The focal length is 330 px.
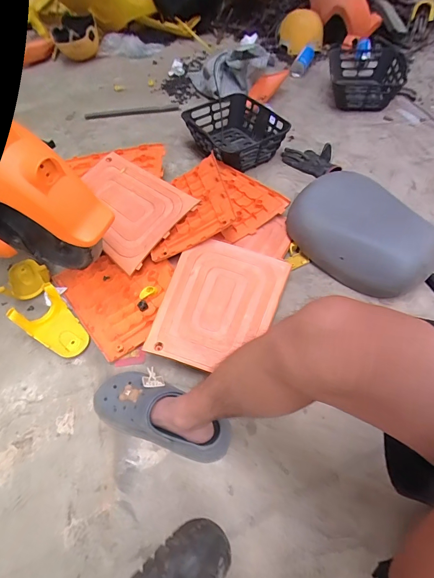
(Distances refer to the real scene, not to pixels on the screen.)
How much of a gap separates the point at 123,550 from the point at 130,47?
193.4 cm

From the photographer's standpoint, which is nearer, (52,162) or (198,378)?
(52,162)

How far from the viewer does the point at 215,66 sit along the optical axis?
1.271 metres

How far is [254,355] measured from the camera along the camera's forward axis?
15.12 inches

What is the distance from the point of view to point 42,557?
0.542 metres

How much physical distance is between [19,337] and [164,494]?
1.606 feet

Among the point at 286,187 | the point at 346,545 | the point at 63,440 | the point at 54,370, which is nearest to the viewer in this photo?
the point at 346,545

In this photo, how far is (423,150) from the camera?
3.792 feet

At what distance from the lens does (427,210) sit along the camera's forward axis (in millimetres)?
974

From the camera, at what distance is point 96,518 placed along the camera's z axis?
1.865 feet

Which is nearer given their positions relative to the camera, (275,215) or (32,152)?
(32,152)

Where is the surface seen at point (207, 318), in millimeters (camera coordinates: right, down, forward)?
(-22, 66, 728)

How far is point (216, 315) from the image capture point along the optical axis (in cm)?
73.6

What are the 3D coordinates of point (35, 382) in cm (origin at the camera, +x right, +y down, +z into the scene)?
(-39.3, 20.2, 71.8)

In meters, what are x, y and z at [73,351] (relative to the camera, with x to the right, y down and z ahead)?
(-0.323, 0.142, 0.748)

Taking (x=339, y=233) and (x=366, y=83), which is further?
(x=366, y=83)

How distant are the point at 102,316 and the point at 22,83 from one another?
1.413 m

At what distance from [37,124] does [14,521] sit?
1381 millimetres

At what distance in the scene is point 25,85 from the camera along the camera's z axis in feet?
5.026

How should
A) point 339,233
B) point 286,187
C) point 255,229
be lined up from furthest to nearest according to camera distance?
point 286,187
point 255,229
point 339,233

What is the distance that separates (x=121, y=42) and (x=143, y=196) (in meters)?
1.255

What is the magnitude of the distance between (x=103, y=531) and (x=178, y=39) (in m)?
1.995

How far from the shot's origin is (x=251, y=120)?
3.947 ft
